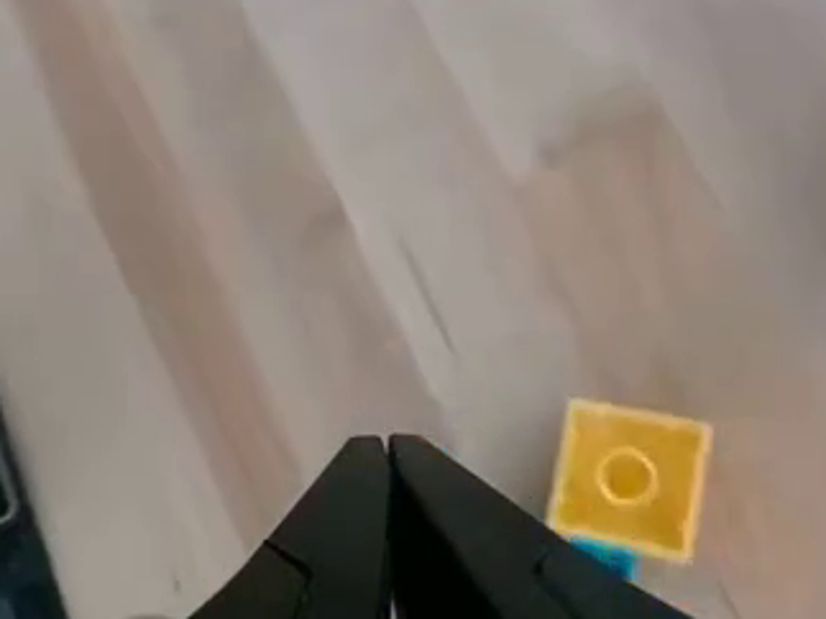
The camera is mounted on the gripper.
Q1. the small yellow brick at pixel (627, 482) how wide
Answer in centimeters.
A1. About 3 centimeters across.

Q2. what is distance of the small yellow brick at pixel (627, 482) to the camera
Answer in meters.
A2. 0.20 meters from the camera.

